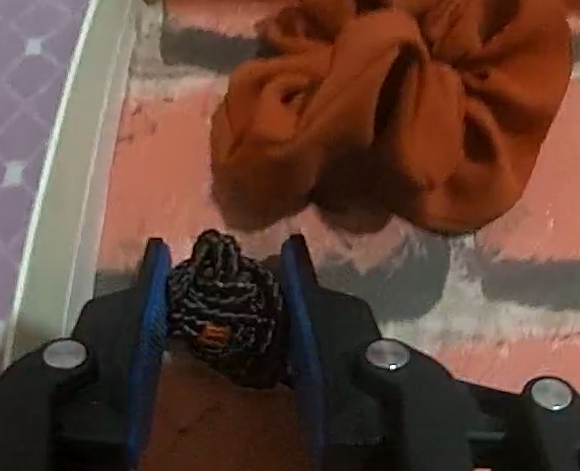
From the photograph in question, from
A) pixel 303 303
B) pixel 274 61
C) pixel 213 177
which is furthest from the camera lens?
pixel 213 177

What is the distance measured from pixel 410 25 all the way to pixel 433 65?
0.61 inches

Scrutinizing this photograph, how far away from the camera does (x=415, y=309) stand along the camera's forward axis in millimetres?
137

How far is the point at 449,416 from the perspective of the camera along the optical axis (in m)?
0.07

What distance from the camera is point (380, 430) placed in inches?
2.90

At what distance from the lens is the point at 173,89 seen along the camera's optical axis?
0.16 metres

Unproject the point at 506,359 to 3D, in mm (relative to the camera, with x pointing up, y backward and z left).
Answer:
(-34, -132, -55)

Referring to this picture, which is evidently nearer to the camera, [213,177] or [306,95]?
[306,95]

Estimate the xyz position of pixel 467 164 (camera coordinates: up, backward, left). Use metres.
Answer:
(0.016, -0.131, -0.044)

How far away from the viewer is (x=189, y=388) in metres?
0.13

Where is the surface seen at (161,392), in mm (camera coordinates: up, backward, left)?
(-39, -129, 30)

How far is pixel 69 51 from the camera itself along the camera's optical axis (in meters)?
0.17

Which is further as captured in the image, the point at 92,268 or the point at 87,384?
the point at 92,268

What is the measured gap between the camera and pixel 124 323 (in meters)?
0.09

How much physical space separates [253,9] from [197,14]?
19 mm

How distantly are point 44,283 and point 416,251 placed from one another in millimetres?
92

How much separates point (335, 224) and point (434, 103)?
4.5cm

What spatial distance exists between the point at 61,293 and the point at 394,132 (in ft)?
0.27

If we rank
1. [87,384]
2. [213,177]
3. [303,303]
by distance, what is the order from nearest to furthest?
[87,384]
[303,303]
[213,177]

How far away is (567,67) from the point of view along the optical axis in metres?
0.13

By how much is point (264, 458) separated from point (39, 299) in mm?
63

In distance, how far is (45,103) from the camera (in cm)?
16.2

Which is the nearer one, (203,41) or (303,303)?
(303,303)
